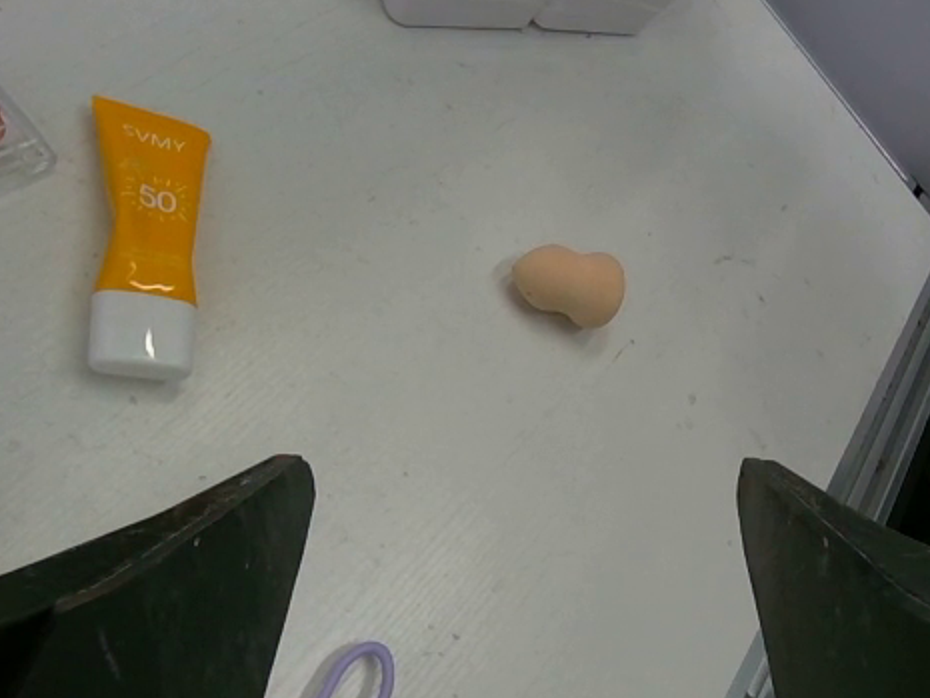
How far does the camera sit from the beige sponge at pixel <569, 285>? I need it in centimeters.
It's 38.4 cm away.

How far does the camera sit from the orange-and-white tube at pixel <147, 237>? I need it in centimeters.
It's 29.1 cm away.

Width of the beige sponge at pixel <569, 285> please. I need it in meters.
About 0.032 m across.

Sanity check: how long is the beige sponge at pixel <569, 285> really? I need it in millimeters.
Maybe 57 mm.

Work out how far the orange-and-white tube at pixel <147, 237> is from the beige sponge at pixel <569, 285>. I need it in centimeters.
Roughly 18.5 cm.

